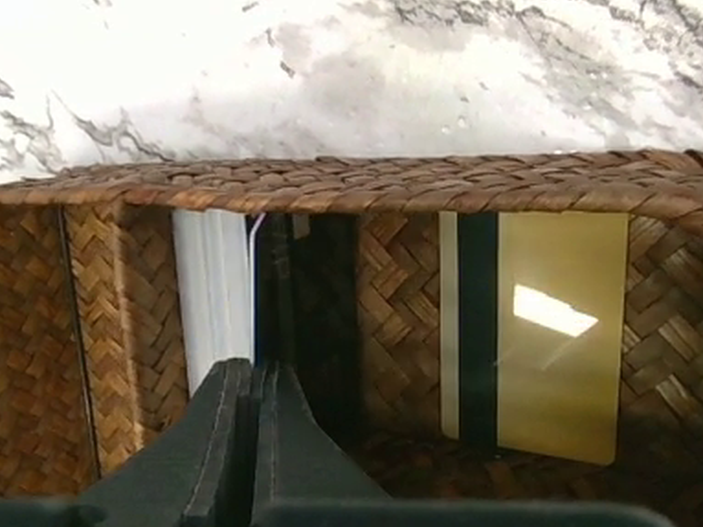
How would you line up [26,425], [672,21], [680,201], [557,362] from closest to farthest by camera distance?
[680,201]
[672,21]
[557,362]
[26,425]

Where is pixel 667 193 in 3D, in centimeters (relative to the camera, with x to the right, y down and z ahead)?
(5.5, -1.2, 13.2)

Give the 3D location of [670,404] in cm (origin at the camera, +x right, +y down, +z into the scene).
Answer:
(9.0, 4.0, 21.0)

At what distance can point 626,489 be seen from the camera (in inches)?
8.39

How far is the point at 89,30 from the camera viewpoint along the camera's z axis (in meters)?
0.281

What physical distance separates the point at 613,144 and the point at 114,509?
176 millimetres

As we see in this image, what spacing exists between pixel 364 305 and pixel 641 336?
0.279ft

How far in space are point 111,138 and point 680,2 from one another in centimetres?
20.6

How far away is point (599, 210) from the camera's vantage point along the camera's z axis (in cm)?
13.3

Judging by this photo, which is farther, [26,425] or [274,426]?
[26,425]

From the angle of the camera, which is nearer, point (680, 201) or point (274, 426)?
point (274, 426)

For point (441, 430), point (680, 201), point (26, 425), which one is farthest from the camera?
point (26, 425)

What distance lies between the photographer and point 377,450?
0.802 feet

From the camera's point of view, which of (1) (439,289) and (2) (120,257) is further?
(1) (439,289)

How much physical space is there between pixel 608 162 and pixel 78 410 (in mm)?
239

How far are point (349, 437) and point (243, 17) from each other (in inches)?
5.94

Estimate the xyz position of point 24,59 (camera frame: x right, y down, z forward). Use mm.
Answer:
(-140, -88, 300)

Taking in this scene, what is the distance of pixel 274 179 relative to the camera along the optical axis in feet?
0.651

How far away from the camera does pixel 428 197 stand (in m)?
0.153

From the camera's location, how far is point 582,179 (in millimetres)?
164

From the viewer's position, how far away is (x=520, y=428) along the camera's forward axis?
0.756 feet

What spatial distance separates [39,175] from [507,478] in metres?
0.231

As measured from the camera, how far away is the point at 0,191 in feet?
0.690
